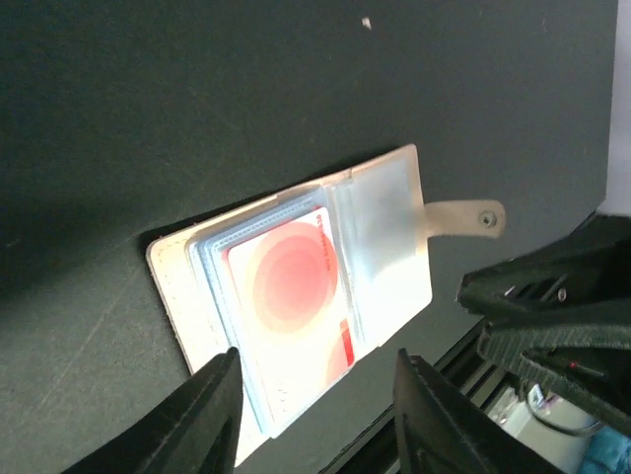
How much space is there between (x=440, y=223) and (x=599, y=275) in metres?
0.087

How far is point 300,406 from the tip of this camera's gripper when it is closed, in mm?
95

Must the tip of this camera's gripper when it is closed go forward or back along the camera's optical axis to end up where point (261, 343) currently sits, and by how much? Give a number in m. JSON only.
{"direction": "forward", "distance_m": 0.063}

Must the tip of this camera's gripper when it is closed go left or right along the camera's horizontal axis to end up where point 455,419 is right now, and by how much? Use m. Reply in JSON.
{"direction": "right", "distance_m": 0.022}

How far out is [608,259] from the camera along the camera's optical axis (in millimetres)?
160

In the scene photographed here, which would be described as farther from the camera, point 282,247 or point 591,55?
point 591,55

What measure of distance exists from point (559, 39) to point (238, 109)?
1.210 feet

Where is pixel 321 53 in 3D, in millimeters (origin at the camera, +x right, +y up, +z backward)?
(2, 84, -174)

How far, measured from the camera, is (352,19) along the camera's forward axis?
0.184m

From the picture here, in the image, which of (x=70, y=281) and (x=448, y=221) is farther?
(x=448, y=221)

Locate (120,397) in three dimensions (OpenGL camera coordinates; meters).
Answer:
(-0.068, -0.055, -0.133)

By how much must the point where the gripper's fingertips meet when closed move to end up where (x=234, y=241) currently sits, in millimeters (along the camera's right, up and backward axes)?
(-31, 33, -50)

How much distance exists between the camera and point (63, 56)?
0.364 ft

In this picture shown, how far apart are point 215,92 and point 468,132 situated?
193 mm

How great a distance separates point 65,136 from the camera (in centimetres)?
11.4

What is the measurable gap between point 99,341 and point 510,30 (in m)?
0.340

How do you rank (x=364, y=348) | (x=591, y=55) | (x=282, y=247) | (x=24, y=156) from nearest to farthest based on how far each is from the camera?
(x=24, y=156), (x=282, y=247), (x=364, y=348), (x=591, y=55)

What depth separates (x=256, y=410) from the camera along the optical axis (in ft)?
0.537

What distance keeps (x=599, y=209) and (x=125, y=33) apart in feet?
2.296

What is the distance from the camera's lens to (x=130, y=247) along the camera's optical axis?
130mm

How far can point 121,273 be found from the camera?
12.9 centimetres

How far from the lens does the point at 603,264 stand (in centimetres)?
16.2

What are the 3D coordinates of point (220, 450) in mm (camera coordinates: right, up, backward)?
(-21, -45, -83)

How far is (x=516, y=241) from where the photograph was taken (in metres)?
0.352

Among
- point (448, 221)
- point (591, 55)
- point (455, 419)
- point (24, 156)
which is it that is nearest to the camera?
point (455, 419)

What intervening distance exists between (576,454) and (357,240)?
2.252 feet

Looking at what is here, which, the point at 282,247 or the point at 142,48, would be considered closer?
the point at 142,48
